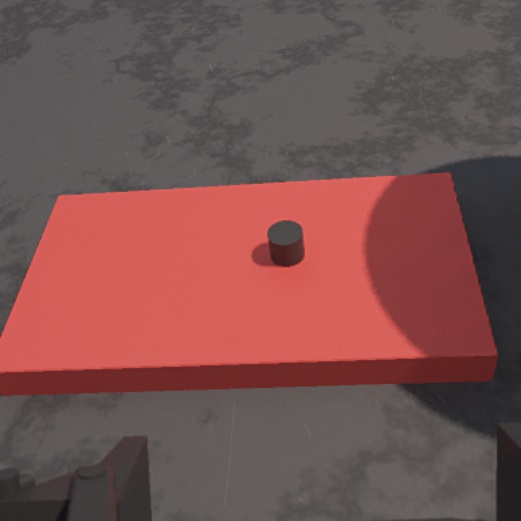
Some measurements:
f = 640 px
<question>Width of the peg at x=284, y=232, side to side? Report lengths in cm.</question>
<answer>1.3 centimeters</answer>
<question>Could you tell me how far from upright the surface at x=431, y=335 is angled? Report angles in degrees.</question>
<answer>90 deg</answer>
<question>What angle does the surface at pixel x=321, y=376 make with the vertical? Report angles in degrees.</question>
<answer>0 deg</answer>
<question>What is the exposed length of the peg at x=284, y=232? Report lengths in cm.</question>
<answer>1.2 centimeters</answer>
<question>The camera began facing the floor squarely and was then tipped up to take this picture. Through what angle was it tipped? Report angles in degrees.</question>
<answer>45 deg</answer>
